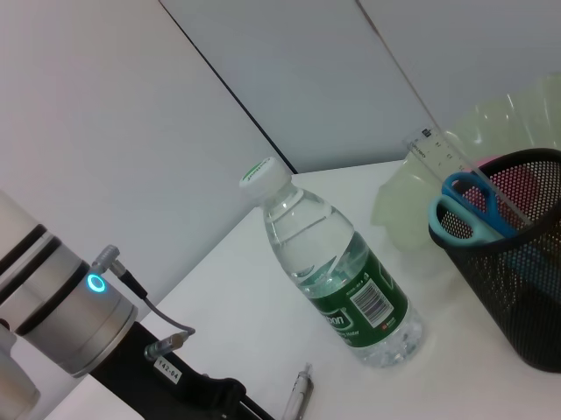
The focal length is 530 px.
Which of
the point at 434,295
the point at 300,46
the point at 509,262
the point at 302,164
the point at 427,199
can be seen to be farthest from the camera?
the point at 302,164

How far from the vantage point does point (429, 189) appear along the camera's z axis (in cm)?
51.4

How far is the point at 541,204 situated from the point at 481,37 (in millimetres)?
232

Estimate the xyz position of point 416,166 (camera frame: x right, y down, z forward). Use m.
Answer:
(0.129, -0.044, 0.528)

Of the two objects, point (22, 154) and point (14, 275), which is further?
point (22, 154)

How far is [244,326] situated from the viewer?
0.601 meters

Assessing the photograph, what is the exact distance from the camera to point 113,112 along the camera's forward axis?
0.822 m

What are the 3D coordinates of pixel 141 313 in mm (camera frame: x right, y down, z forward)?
(-231, 164, 849)

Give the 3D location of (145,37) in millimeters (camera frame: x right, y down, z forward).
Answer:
(-223, -275, 845)

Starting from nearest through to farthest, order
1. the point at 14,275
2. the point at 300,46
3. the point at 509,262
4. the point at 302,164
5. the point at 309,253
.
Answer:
the point at 509,262 → the point at 14,275 → the point at 309,253 → the point at 300,46 → the point at 302,164

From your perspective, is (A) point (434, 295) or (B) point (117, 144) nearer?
(A) point (434, 295)

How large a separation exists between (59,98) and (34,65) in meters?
0.055

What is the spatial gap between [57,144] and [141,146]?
0.400 feet

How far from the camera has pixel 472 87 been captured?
54.0cm

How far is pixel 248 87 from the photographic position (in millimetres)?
866

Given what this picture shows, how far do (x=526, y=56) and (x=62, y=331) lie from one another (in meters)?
0.432

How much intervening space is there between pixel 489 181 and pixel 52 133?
658mm

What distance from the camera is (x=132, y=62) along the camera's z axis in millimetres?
836

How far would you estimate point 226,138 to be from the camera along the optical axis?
917 mm

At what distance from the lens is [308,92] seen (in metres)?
0.754

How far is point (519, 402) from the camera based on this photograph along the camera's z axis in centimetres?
30.7

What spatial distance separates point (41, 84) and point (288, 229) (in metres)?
0.574

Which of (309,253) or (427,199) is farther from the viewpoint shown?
(427,199)
